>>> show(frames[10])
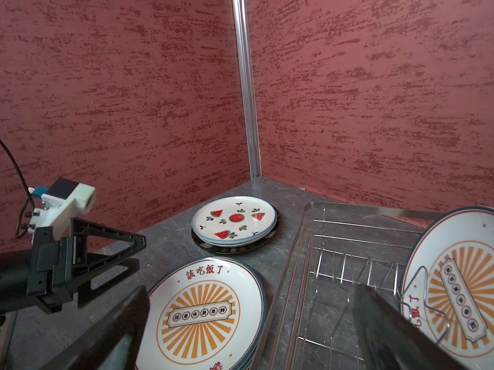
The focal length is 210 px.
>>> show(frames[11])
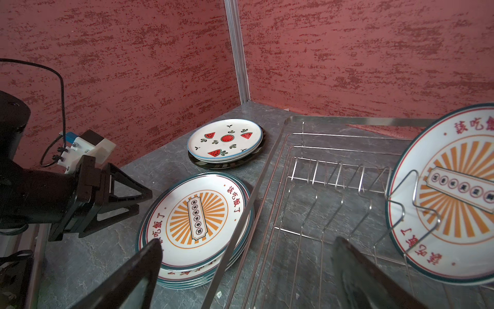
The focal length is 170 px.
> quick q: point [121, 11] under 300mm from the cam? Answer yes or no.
no
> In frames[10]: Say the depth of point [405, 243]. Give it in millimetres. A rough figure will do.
About 431mm from the camera.
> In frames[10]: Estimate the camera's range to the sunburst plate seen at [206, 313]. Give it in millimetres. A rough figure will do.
About 328mm from the camera.
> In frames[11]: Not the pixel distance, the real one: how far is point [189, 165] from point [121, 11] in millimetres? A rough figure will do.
It comes to 424mm.
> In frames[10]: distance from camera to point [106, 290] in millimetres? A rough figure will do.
That's 289mm.
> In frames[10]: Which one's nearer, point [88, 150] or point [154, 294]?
Looks like point [154, 294].
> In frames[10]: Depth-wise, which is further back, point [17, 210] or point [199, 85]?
Farther: point [199, 85]
